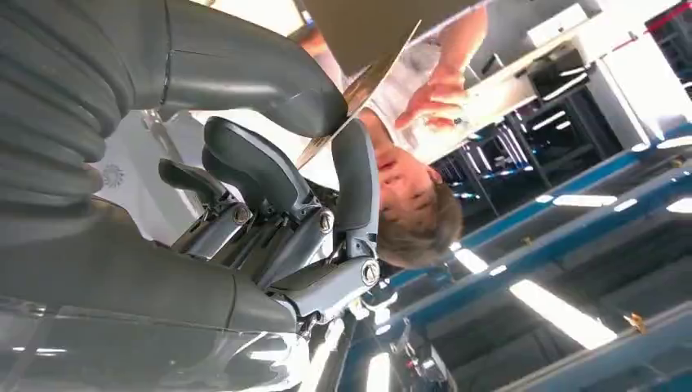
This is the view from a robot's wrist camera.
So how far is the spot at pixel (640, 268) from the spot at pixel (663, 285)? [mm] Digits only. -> 269
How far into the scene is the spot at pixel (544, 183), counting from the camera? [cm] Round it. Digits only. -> 570
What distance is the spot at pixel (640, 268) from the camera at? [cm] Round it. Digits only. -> 300
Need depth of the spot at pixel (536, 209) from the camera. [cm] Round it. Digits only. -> 416
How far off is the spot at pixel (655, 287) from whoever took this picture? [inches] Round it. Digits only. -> 109
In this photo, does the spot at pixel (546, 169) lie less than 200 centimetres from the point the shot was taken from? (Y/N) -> N
